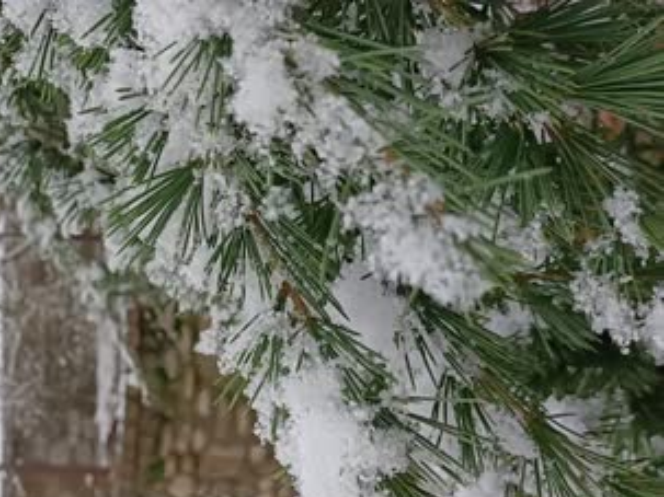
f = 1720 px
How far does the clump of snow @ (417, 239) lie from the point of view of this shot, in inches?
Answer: 31.1 inches
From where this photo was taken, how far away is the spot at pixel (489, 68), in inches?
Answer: 35.5 inches
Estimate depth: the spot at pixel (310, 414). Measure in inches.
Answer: 35.8 inches
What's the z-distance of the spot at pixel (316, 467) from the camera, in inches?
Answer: 35.9 inches
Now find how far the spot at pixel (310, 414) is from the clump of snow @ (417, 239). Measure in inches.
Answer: 6.1 inches
